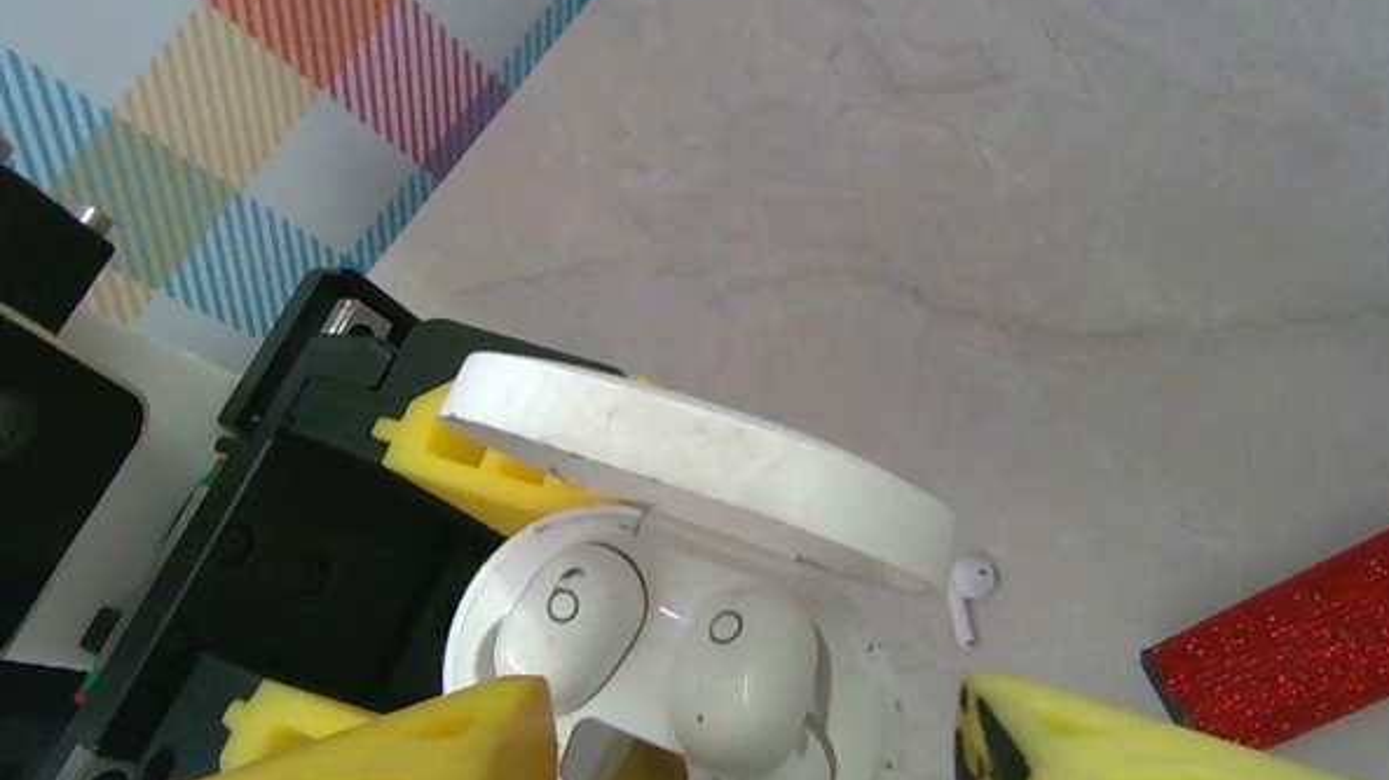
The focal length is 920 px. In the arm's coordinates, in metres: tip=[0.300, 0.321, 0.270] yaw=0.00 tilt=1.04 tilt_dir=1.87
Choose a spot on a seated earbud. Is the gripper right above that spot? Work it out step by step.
Seated earbud: at (575, 621)
Where the gripper would land: (771, 730)
Error right in the picture ~ -0.023 m
Error up in the picture ~ 0.013 m
Picture right, in the arm's axes = (cos(yaw), sin(yaw)) = (cos(0.00), sin(0.00)) = (1.000, 0.000)
Picture up, in the arm's axes = (-sin(yaw), cos(yaw)) = (0.000, 1.000)
Move = error right * picture right + error up * picture up = -0.023 * (1.000, 0.000) + 0.013 * (0.000, 1.000) = (-0.023, 0.013) m
New position = tip + move = (0.300, 0.321) + (-0.023, 0.013) = (0.277, 0.334) m
Length of the move = sqrt((-0.023)**2 + 0.013**2) = 0.026 m
Lined up (within 0.02 m)? 0.026 >= 0.02, so no
